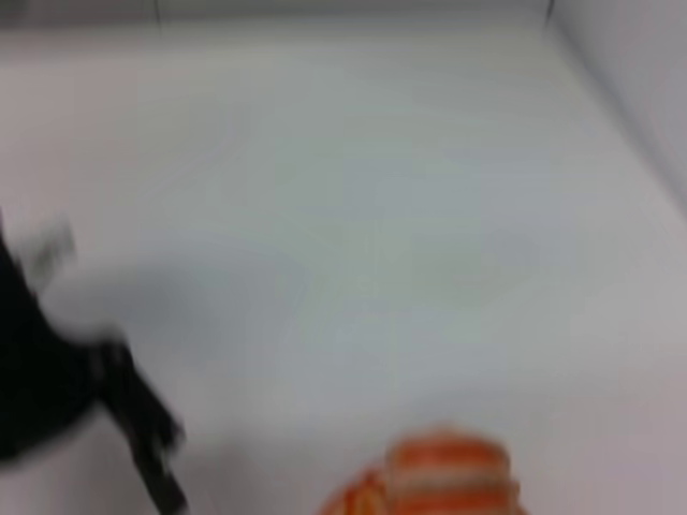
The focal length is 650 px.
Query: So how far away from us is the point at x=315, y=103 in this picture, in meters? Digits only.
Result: 0.604
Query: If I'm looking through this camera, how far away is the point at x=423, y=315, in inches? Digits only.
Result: 17.2
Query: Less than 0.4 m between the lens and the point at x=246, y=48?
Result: No
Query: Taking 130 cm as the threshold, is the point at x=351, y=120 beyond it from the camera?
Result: No
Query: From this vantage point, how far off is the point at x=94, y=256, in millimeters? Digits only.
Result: 463
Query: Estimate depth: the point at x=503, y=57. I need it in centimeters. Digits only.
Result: 67.2
